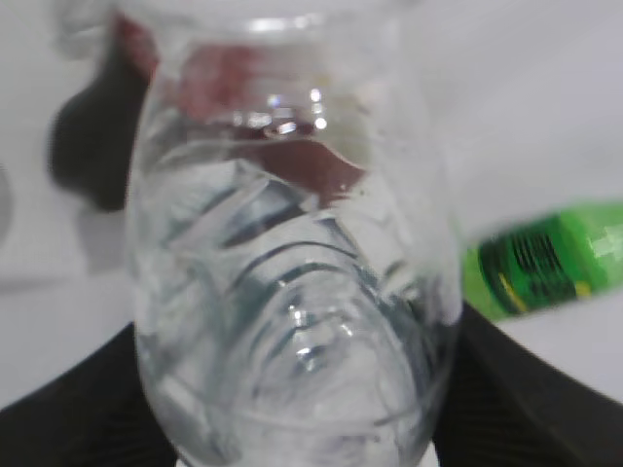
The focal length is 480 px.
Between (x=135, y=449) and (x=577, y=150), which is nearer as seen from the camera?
(x=135, y=449)

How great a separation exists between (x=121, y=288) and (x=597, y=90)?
334 millimetres

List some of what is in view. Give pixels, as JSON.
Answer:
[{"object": "cestbon", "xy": [292, 293]}]

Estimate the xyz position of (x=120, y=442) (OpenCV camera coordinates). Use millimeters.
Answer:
(-29, 33, 71)

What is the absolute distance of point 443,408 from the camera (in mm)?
98

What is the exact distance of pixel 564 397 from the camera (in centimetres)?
7.0

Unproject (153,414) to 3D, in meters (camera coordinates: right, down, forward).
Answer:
(-0.029, 0.036, 0.087)

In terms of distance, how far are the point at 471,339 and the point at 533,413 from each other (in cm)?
2.3

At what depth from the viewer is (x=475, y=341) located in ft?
0.285

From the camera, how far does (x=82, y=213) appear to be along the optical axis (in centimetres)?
23.0

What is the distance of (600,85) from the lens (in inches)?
13.31

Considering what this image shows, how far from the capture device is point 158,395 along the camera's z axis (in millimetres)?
89

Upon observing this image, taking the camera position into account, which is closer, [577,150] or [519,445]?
[519,445]

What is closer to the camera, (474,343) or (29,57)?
(474,343)

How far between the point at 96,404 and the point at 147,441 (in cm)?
1.9

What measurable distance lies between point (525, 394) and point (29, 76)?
0.257 metres

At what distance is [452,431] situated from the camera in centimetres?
9.4

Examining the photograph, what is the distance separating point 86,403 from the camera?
0.069m
